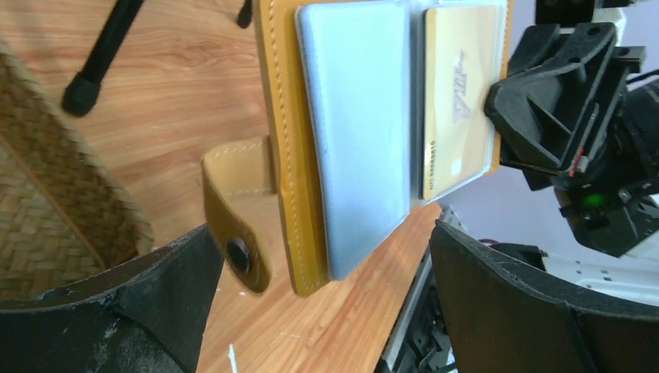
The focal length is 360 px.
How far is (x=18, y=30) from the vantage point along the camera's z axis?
0.785 ft

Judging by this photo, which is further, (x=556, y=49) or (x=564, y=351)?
(x=556, y=49)

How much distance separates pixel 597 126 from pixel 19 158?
1.159 ft

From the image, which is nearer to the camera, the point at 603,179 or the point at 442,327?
the point at 603,179

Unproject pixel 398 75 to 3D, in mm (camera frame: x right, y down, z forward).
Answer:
(27, -43, 137)

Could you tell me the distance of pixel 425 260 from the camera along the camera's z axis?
555mm

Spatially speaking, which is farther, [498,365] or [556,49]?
[556,49]

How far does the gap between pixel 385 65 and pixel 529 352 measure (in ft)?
0.32

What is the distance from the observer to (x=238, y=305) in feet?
0.89

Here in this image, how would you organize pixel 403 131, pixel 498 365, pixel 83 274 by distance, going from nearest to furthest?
pixel 498 365 < pixel 403 131 < pixel 83 274

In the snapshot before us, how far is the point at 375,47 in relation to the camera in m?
0.12

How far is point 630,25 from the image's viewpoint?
53.4cm

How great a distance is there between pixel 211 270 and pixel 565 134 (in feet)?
0.73

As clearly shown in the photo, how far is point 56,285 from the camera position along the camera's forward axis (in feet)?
0.63

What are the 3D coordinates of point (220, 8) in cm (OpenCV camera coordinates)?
(-13.6, -22.1, 43.9)

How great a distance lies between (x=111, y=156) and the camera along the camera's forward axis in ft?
0.81

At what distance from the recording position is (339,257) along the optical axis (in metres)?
0.13

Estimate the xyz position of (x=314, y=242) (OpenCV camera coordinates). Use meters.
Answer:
(-0.005, 0.019, 0.123)

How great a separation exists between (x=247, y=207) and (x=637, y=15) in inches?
27.54

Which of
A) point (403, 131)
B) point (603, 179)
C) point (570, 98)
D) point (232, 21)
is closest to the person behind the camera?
point (403, 131)

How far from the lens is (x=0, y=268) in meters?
0.18

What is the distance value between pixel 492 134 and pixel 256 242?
163 mm
